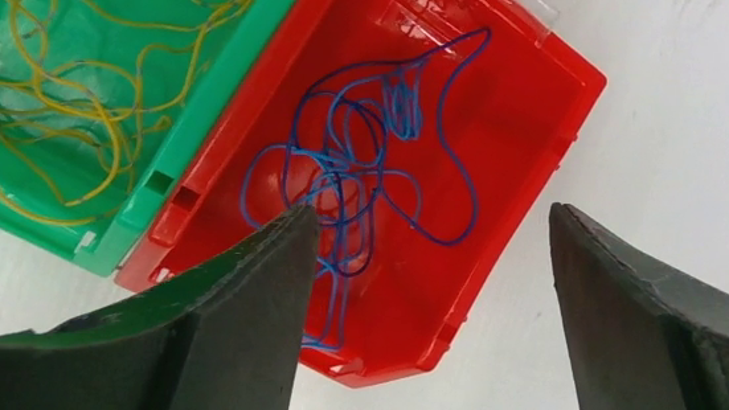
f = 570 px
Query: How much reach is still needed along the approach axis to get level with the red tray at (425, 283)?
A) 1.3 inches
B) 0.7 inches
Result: A) 1.3 inches
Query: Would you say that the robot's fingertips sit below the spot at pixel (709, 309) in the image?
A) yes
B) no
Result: B) no
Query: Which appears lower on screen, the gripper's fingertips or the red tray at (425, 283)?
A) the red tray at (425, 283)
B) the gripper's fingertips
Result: A) the red tray at (425, 283)
